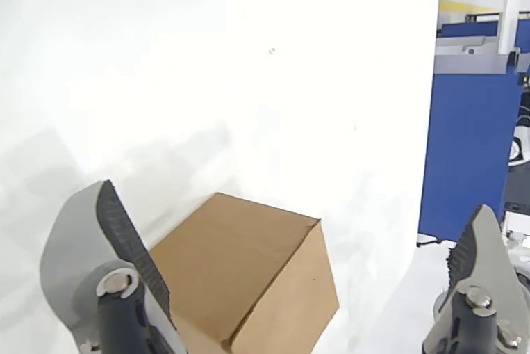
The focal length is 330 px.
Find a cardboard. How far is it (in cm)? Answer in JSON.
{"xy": [246, 272], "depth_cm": 16.7}
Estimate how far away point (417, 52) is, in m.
0.495
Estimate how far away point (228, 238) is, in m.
0.187
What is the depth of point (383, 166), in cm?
46.9
